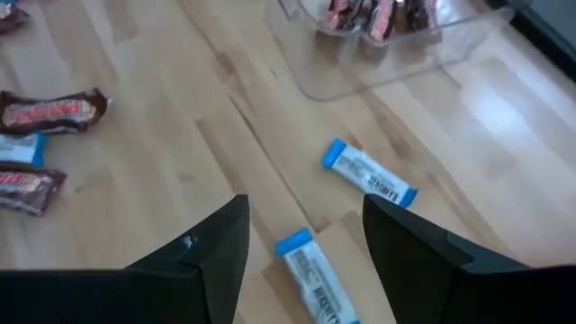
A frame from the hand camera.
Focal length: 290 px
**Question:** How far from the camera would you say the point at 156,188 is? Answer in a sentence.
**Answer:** The estimated depth of the point at 156,188 from the camera is 26.4 centimetres.

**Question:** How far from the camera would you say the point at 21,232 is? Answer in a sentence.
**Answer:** The estimated depth of the point at 21,232 from the camera is 24.2 centimetres.

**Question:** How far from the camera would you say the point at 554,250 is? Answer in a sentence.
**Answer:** The estimated depth of the point at 554,250 from the camera is 26.9 centimetres.

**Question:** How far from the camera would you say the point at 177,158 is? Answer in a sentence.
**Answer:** The estimated depth of the point at 177,158 from the camera is 27.6 centimetres.

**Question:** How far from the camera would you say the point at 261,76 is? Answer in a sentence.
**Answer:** The estimated depth of the point at 261,76 from the camera is 31.6 centimetres.

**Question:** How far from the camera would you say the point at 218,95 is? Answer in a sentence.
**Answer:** The estimated depth of the point at 218,95 from the camera is 30.3 centimetres.

